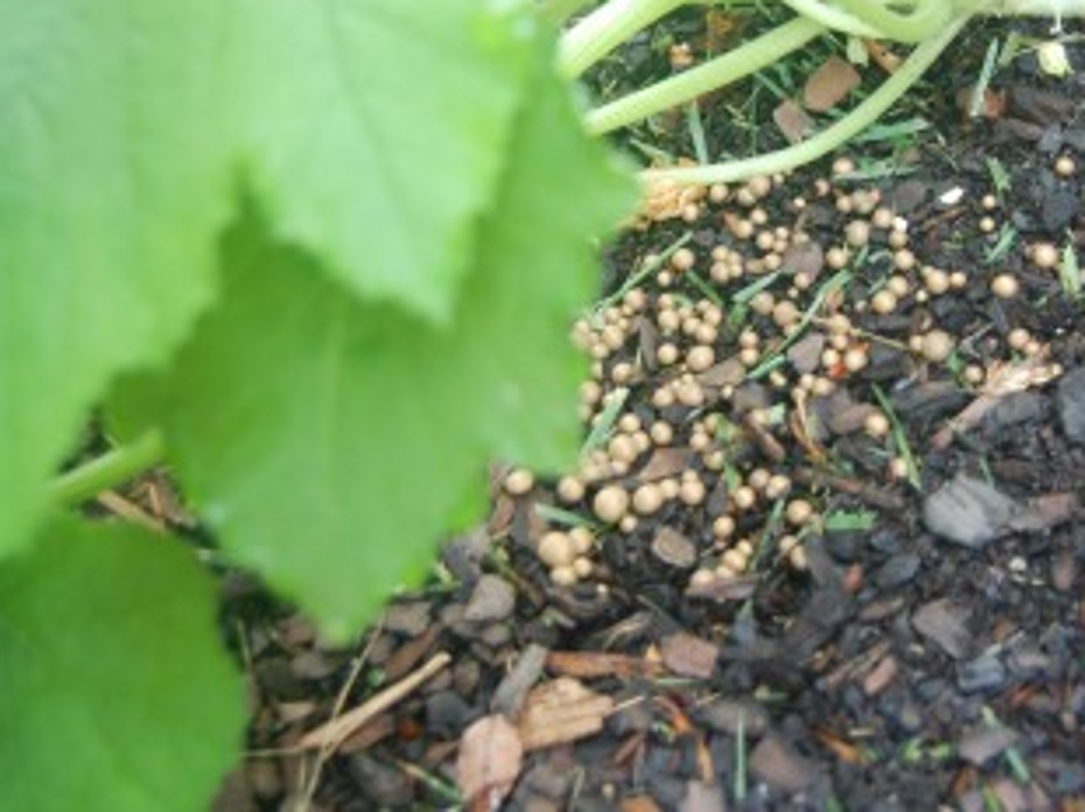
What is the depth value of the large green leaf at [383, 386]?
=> Around 0.691 meters
